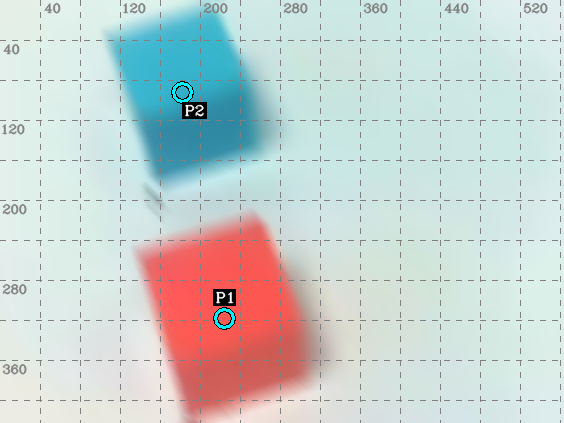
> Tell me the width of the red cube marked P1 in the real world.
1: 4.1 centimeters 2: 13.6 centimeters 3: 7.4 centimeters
1: 4.1 centimeters
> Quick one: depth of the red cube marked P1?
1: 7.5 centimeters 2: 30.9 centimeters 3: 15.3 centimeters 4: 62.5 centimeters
2: 30.9 centimeters
